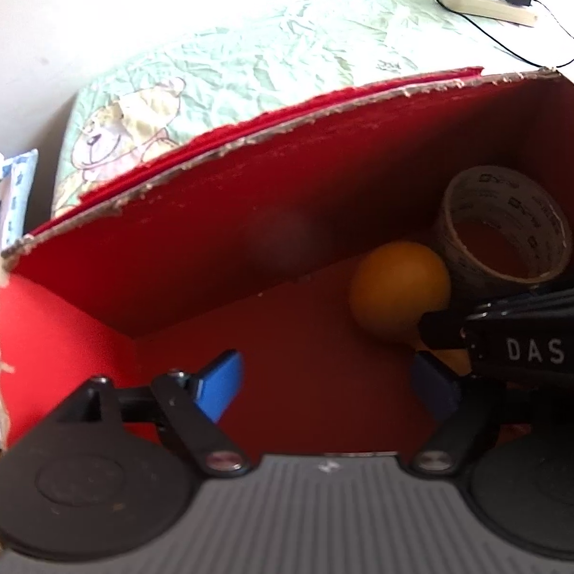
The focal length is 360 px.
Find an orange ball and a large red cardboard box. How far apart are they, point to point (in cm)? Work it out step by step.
Orange ball: pixel (401, 281), depth ≈ 17.7 cm
Large red cardboard box: pixel (231, 242), depth ≈ 17.1 cm
Offset in the image plane ≈ 8.7 cm
Depth offset = 17.7 - 17.1 = 0.6 cm
Straight-line distance = √(offset in the image plane² + depth offset²) = √(8.7² + 0.6²) = 8.7 cm
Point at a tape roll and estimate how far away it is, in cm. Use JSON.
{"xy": [494, 196], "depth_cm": 21.9}
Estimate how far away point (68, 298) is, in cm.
14.7
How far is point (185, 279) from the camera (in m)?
0.18
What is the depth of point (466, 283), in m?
0.19
